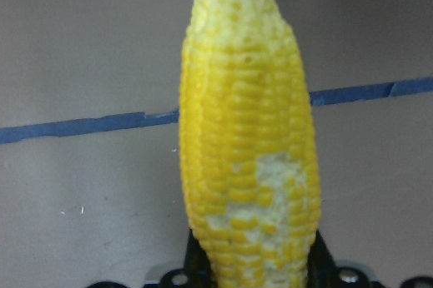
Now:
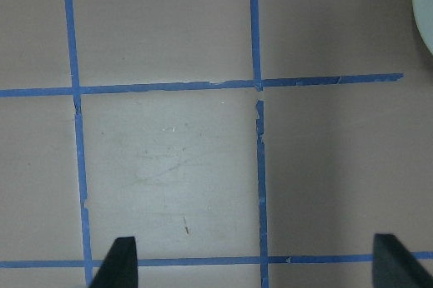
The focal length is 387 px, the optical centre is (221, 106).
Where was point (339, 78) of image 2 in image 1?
[391, 86]
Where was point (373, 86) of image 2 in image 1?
out of view
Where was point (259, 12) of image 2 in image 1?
out of view
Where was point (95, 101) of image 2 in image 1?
out of view
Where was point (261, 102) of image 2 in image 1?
hidden
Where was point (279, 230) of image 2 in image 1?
out of view
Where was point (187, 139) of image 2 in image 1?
[112, 223]
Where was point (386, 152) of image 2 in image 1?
out of view
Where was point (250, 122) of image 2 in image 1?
hidden
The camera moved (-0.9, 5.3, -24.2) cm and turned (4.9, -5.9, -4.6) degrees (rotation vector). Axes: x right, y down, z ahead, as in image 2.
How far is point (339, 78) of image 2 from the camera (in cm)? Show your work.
Match in image 1: (391, 86)
Lens distortion: small
With the camera's turn undone = (391, 86) rotated by (-4.9, 5.9, 4.6) degrees = (441, 135)
Parallax in x = 441 − 339 = 102 px
Pixels from centre = 441 − 221 = 220 px
Depth = (focal length × move right − pixels from centre × move ahead) ÷ parallax = (387 × (-0.9) − 220 × (-24.2)) ÷ 102 = (-348.3 − (-5324)) ÷ 102 = 4975.7 ÷ 102 = 48.8 cm
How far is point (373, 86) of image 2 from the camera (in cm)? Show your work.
Match in image 1: out of view, so can't triangulate
Depth by eye ≈ 48.6 cm
